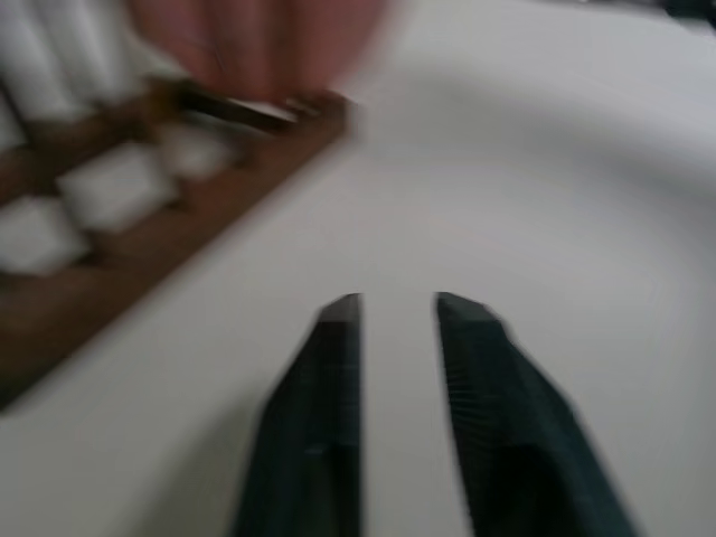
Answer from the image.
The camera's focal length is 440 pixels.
Report the depth value at the point at (282,423). Report lengths in m. Answer in a sentence. Answer: The distance from the camera to the point at (282,423) comes out to 0.066 meters.
What is the depth value of the point at (192,480) in m? Answer in a sentence. Answer: The camera is separated from the point at (192,480) by 0.110 meters.
The point at (480,369) and the point at (48,279): how much farther off is the second one in m? Answer in a sentence. Answer: From the viewpoint, the point at (48,279) is farther than the point at (480,369) by approximately 0.069 meters.
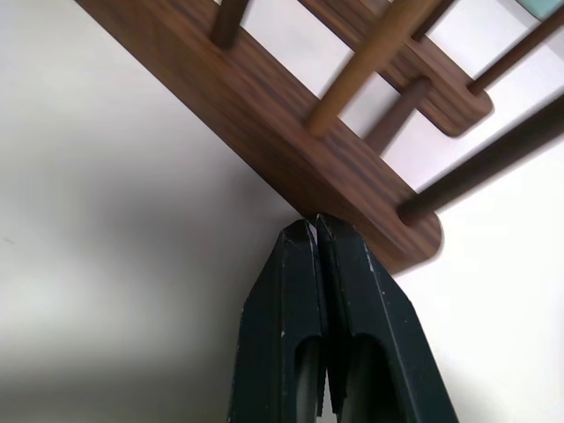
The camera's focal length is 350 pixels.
Report the depth value at the point at (163,368). Report lengths in m. Answer in a sentence. Answer: The distance from the camera to the point at (163,368) comes out to 0.080 meters.
What is the depth value of the point at (305,141) in m? Answer in a sentence. Answer: The camera is separated from the point at (305,141) by 0.098 meters.
The point at (164,355) and the point at (486,77): how much farther off is the second one in m? Answer in a sentence. Answer: From the viewpoint, the point at (486,77) is farther than the point at (164,355) by approximately 0.091 meters.
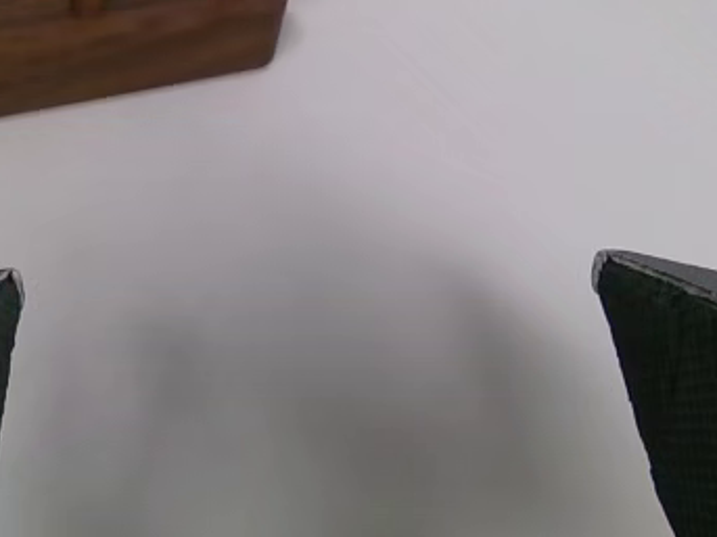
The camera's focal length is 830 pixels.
Report the depth value at the point at (130,456). Report lengths in m. Answer in a sentence. Answer: The distance from the camera to the point at (130,456) comes out to 0.131 meters.
What is the depth value of the point at (134,113) in m? Answer in a sentence. Answer: The camera is separated from the point at (134,113) by 0.192 meters.
The point at (638,272) and the point at (253,331): how much farther off is the second one in m? Answer in a sentence. Answer: From the viewpoint, the point at (253,331) is farther than the point at (638,272) by approximately 0.057 meters.
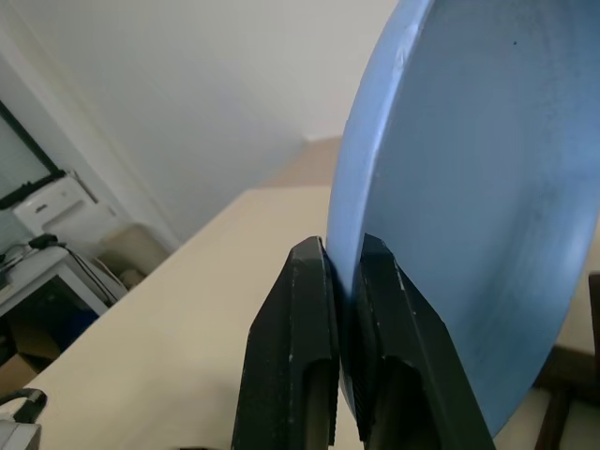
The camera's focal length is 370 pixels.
Report the depth value at the point at (584,394). Report lengths in m. Answer in a sentence. Answer: The distance from the camera to the point at (584,394) comes out to 0.217 meters.
What is the depth value of the point at (298,331) in m? Answer in a sentence. Answer: The camera is separated from the point at (298,331) by 0.062 meters.
The point at (517,22) and the point at (581,209): how much farther off is the second one in m? Answer in a sentence. Answer: From the viewpoint, the point at (581,209) is farther than the point at (517,22) by approximately 0.065 meters.
